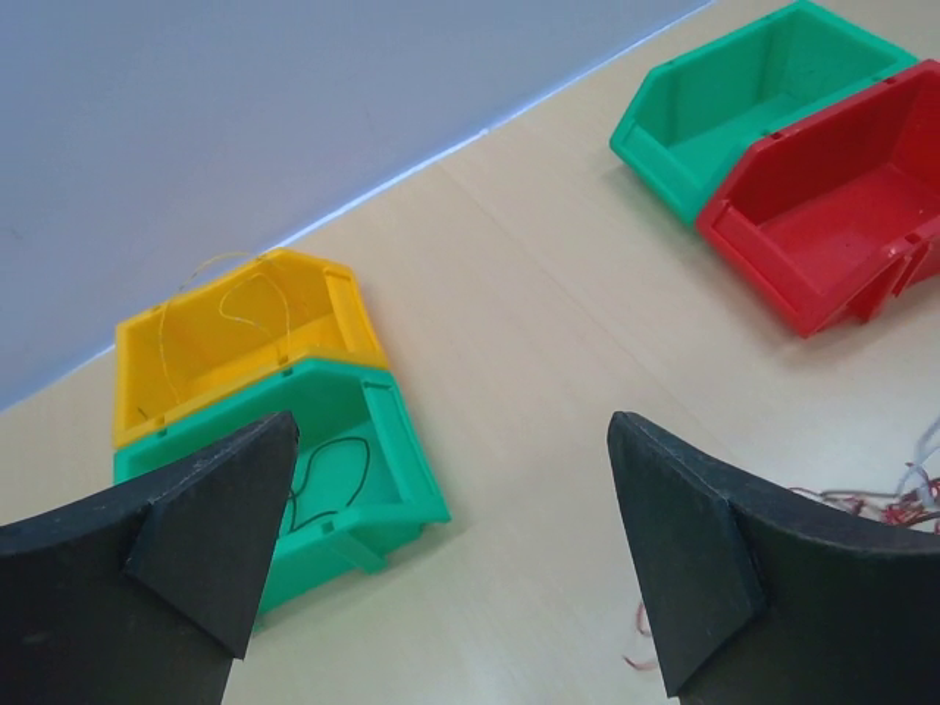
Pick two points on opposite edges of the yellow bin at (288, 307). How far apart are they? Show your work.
Real span ≈ 17.9 cm
Opposite edges: (118, 372), (361, 299)
Apparent span = √((361 − 118)² + (372 − 299)²) = 254 px
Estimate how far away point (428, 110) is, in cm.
55.7
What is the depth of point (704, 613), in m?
0.092
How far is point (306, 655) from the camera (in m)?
0.343
